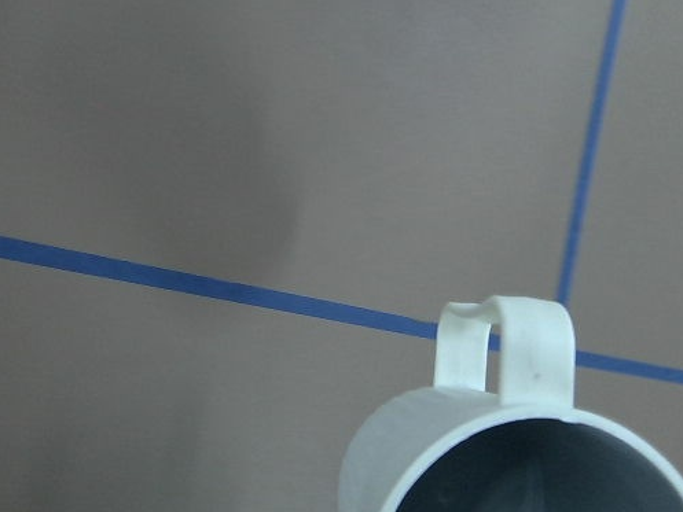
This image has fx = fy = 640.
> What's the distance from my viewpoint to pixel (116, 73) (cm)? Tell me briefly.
The estimated depth of pixel (116, 73) from the camera is 30 cm.
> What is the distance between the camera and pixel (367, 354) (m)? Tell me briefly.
From the lens, pixel (367, 354) is about 0.36 m away.
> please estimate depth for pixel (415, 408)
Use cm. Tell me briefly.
The z-distance from the camera to pixel (415, 408) is 20 cm.
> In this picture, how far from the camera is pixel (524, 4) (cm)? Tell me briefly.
From where the picture was taken, pixel (524, 4) is about 38 cm away.
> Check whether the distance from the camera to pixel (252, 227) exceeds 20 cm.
yes
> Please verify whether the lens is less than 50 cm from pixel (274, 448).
yes
